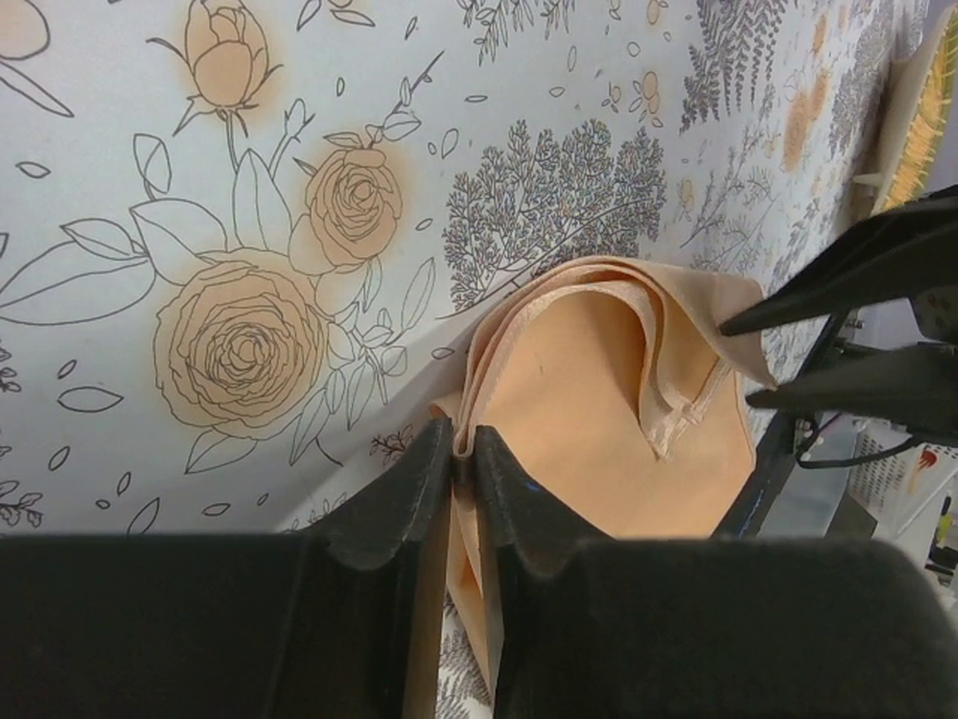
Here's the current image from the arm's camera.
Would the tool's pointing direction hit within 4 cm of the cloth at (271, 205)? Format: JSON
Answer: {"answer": false}
